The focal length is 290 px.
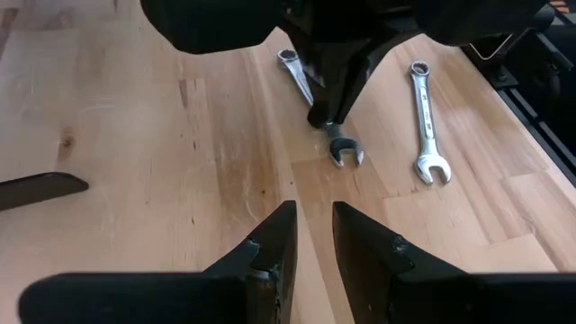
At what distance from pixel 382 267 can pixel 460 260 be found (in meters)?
0.11

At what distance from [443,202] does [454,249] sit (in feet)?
0.09

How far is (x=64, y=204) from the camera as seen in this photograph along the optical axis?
0.14 meters

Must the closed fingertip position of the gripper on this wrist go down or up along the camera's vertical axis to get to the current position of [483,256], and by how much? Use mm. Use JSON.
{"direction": "down", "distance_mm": 30}

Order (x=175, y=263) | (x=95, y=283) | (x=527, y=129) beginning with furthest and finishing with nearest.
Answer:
1. (x=527, y=129)
2. (x=175, y=263)
3. (x=95, y=283)

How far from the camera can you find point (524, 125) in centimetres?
21.5

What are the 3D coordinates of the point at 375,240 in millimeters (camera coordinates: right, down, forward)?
(21, 19, 73)

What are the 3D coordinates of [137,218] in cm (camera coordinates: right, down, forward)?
(-7.6, 2.7, 14.3)

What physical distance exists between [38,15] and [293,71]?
19.8 cm

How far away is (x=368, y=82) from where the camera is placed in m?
0.22

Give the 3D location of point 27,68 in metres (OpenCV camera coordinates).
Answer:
(-0.173, -0.063, 0.189)

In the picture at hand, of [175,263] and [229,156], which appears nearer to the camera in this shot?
[175,263]

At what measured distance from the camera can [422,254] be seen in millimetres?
67

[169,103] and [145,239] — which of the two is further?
[169,103]

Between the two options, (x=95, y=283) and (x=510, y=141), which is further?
(x=510, y=141)

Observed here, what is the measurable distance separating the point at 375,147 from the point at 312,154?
0.04m

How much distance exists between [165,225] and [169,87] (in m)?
0.10

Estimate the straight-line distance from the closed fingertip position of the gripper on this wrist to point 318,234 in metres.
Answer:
0.04

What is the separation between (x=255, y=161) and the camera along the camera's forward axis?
171 millimetres

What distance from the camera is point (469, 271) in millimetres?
147

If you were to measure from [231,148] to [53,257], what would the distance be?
0.10 meters

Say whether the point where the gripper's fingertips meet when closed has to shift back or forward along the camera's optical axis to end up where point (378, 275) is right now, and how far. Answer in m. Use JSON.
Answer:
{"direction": "back", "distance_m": 0.043}

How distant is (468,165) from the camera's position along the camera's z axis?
7.43 inches

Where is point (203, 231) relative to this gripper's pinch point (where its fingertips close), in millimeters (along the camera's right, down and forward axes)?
(-53, 14, 34)

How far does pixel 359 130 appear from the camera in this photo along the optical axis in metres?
0.19

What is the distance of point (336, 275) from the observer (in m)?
0.14

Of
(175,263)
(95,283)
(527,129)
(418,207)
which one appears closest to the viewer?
(95,283)
